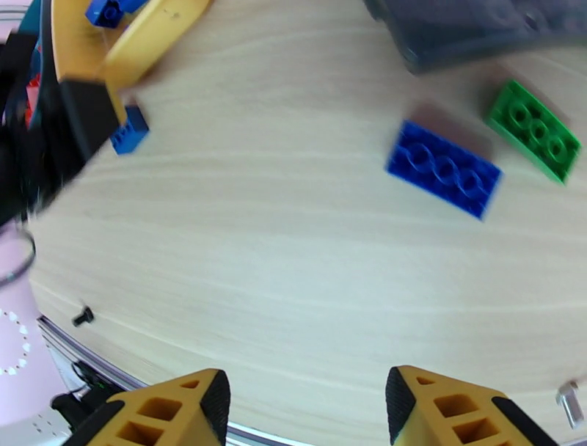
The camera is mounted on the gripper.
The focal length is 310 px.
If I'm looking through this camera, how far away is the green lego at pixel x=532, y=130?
The green lego at pixel x=532, y=130 sits about 13.1 cm away.
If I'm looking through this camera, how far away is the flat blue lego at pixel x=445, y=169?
The flat blue lego at pixel x=445, y=169 sits about 15.4 cm away.
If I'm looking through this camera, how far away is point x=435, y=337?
Point x=435, y=337 sits about 20.2 cm away.
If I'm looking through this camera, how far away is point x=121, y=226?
Point x=121, y=226 sits about 27.1 cm away.
